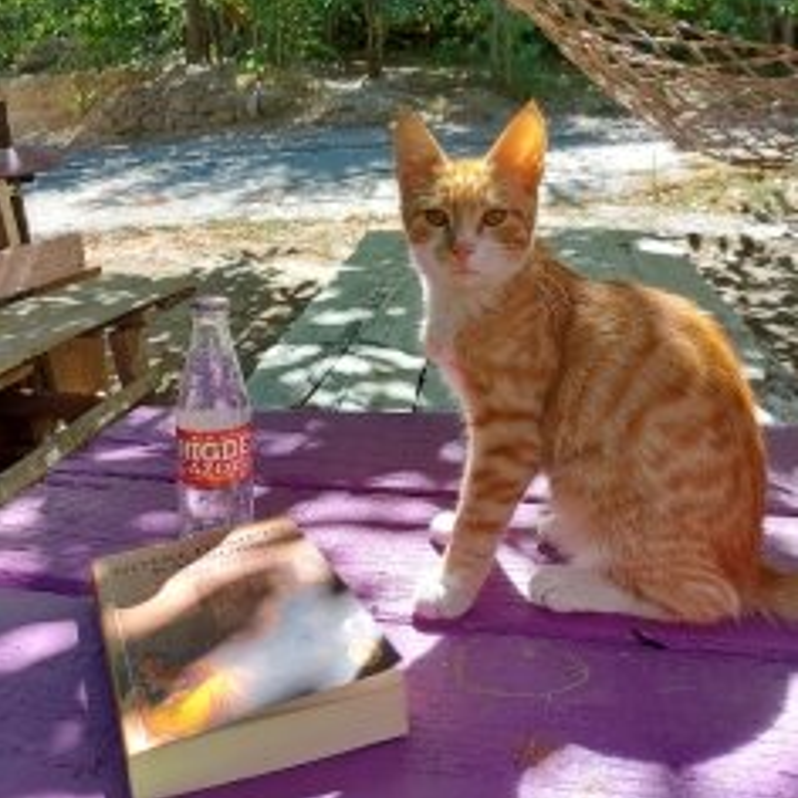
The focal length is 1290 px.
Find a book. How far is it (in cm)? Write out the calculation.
Pixel: (241, 657)
Edge pixels: (103, 634), (404, 684)
Apparent size = √((404 - 103)² + (684 - 634)²) = 305 px
Physical size ≈ 16.0 cm
Distance = focal length · physical size / apparent size = 1290 · 16.0 / 305 = 67.7 cm
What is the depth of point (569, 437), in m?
0.855
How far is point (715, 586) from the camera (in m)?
0.784
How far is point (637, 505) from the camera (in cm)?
81.0
